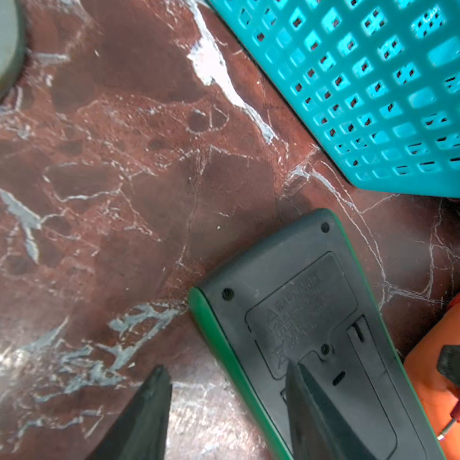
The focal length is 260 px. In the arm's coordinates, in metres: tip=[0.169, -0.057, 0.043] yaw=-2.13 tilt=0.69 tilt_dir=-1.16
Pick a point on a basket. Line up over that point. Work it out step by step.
Basket: pixel (424, 88)
Going straight down, the gripper lands at: (208, 354)
Offset right in the image ≈ 0.069 m
Offset up in the image ≈ 0.102 m
Image right, in the arm's axes = (cos(yaw), sin(yaw)) = (cos(-2.13), sin(-2.13)) = (-0.531, -0.848)
Image up, in the arm's axes = (-sin(yaw), cos(yaw)) = (0.848, -0.531)
Move = offset right × image right + offset up × image up = 0.069 × (-0.531, -0.848) + 0.102 × (0.848, -0.531) = (0.050, -0.113) m
Target = tip + move = (0.169, -0.057) + (0.050, -0.113) = (0.219, -0.170) m
Distance to move = √(0.050² + (-0.113)²) = 0.124 m
Already lined up (within 0.02 m)? 0.124 ≥ 0.02, so no
